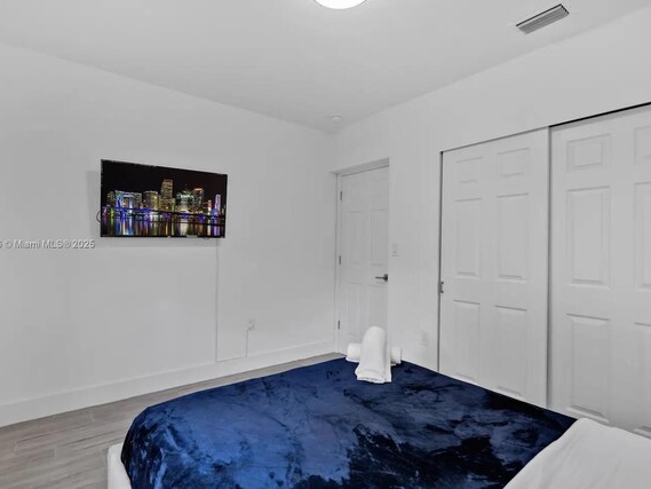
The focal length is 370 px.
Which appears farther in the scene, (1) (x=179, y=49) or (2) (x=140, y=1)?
(1) (x=179, y=49)

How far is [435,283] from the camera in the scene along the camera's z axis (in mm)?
3241

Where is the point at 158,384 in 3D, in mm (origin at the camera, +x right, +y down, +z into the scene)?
(-1437, 1199, 3143)

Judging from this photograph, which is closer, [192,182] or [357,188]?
[192,182]

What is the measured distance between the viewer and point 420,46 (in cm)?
254

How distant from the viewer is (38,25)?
2288 mm

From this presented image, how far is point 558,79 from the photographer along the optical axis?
251 centimetres

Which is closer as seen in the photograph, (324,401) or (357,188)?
(324,401)

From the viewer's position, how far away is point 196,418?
1536 millimetres

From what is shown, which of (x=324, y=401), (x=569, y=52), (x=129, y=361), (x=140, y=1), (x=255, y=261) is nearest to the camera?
(x=324, y=401)

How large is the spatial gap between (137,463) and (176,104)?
2833mm

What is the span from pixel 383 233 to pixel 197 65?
2.32 metres

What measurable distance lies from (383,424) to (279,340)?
255 cm

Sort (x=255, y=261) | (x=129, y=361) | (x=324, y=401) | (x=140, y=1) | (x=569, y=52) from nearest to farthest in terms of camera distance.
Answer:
(x=324, y=401) → (x=140, y=1) → (x=569, y=52) → (x=129, y=361) → (x=255, y=261)

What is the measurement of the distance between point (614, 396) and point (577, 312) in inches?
20.7

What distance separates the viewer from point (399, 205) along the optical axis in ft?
11.7

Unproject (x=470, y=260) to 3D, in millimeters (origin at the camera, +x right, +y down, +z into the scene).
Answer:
(1168, 129, 3027)

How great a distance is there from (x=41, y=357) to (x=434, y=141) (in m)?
3.52

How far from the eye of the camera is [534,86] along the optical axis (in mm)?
2631

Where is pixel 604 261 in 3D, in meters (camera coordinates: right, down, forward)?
(1.73, 0.11, 2.36)

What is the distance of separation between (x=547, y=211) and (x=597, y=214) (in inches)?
11.1

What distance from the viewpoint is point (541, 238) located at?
2.61 meters

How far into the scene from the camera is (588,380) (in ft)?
7.94
